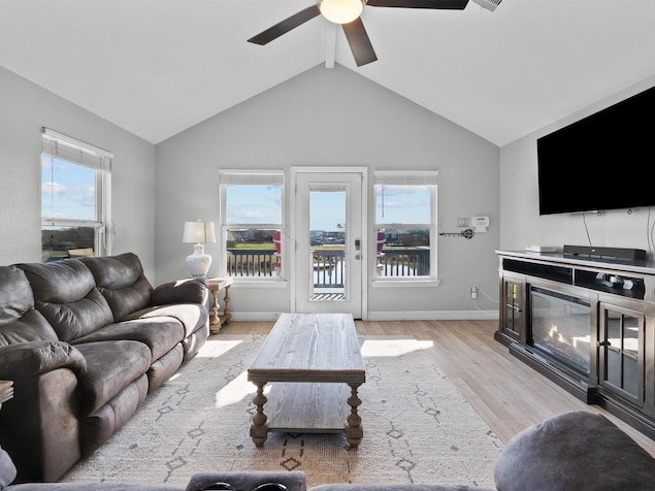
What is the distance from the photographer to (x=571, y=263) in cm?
289

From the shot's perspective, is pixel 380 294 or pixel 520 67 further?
pixel 380 294

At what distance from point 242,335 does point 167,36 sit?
9.97ft

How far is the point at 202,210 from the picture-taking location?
198 inches

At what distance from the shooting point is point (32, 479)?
164cm

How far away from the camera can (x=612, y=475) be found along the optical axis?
766 mm

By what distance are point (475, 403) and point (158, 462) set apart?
2.01 metres

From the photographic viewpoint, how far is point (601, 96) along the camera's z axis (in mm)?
3247

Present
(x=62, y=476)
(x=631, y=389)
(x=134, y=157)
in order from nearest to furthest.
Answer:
1. (x=62, y=476)
2. (x=631, y=389)
3. (x=134, y=157)

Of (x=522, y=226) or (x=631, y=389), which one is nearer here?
(x=631, y=389)

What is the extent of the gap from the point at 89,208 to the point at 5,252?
1211 mm

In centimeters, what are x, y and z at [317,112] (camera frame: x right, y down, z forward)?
(-14, -175, 500)

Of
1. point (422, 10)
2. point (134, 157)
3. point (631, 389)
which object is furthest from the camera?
point (134, 157)

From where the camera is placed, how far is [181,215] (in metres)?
5.02

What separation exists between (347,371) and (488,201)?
3912 mm

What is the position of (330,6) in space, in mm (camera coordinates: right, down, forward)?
(18, -1373, 2182)

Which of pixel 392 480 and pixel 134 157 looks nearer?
pixel 392 480

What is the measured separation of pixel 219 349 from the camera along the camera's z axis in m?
3.83

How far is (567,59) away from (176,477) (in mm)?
3907

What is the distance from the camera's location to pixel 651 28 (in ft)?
8.08

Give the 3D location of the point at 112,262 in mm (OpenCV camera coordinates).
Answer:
(-1953, 155, 3444)

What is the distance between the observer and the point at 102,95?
3.54 meters

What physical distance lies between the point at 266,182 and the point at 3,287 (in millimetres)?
3221
